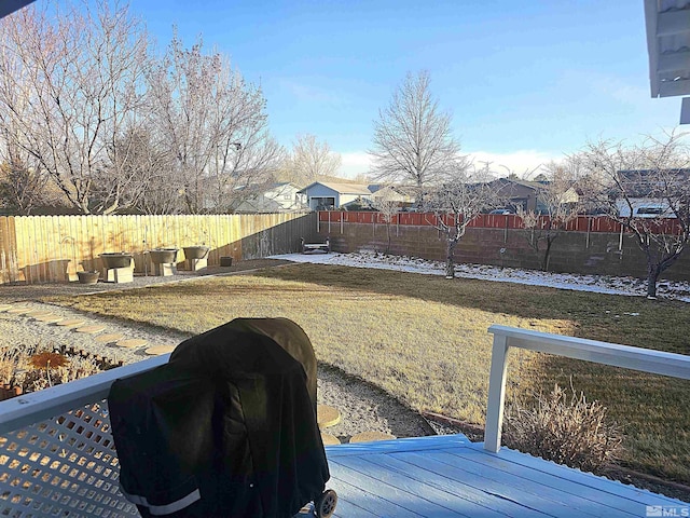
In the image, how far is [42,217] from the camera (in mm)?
8383

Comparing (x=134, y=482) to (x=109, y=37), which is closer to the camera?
(x=134, y=482)

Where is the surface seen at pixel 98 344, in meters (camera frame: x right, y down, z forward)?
(-2.58, 0.90, 4.64)

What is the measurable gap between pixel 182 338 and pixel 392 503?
3797 millimetres

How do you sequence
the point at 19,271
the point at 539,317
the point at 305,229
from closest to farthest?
1. the point at 539,317
2. the point at 19,271
3. the point at 305,229

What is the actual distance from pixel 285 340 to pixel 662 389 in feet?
12.1

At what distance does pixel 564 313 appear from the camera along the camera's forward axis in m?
6.34

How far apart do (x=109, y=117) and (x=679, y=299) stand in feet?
39.0

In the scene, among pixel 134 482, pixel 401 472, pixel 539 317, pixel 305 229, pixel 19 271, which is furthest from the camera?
pixel 305 229

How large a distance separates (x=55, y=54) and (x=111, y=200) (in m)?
3.22

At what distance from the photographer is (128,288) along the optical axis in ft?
26.2

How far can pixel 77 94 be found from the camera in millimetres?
9492

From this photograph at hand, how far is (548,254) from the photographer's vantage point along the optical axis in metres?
10.1

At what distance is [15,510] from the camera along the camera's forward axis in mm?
1038

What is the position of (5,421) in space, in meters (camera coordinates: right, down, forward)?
(-0.76, 0.36, 0.99)

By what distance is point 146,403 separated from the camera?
985mm

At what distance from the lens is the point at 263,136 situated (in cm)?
1489

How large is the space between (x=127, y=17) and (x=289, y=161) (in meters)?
22.4

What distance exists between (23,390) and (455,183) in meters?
10.7

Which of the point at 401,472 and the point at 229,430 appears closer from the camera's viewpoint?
the point at 229,430

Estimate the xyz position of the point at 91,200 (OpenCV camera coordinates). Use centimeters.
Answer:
(-620, -144, 1082)

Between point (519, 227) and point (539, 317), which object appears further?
point (519, 227)

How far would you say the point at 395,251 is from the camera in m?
12.7
